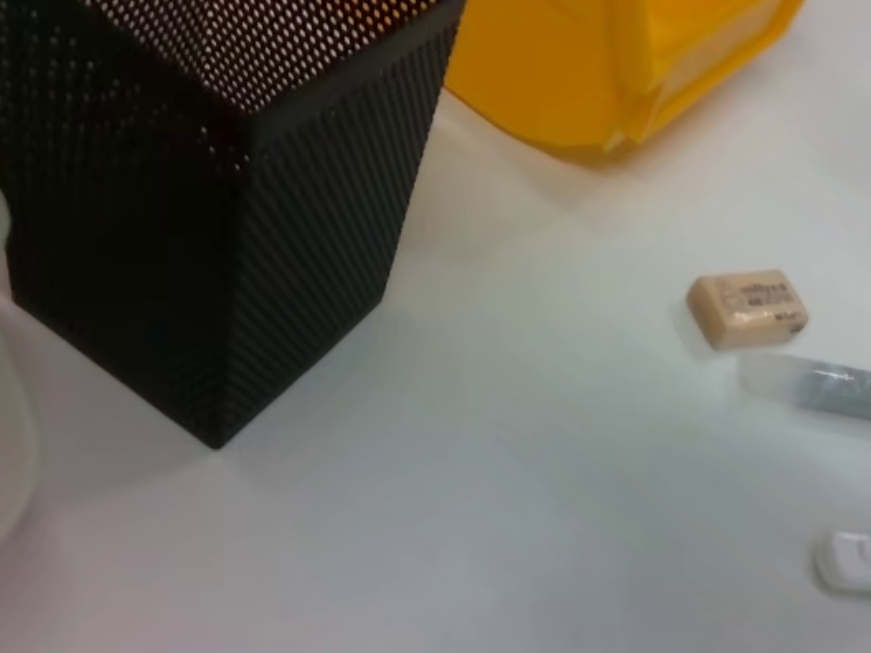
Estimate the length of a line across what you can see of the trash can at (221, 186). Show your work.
Real size ≈ 9.4 cm
Opposite edges: (0, 186), (411, 186)
Apparent size = 411 − 0 = 411 px
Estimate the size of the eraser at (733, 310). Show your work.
Real size ≈ 3.4 cm
Opposite edges: (694, 314), (804, 305)
Apparent size = √((804 − 694)² + (314 − 305)²) = 110 px
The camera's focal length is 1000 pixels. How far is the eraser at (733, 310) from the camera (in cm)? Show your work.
Depth = focal length × real size ÷ apparent size = 1000 × 3.4 ÷ 110 = 30.9 cm
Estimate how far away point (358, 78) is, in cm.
19.6
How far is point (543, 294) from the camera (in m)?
0.318
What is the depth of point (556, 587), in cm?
25.4
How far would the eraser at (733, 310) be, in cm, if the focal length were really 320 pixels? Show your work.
Depth = focal length × real size ÷ apparent size = 320 × 3.4 ÷ 110 = 9.9 cm
